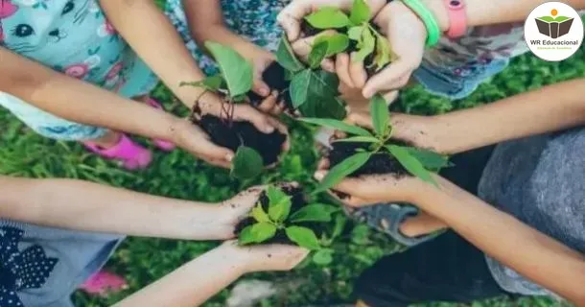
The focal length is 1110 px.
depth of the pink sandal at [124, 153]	174cm
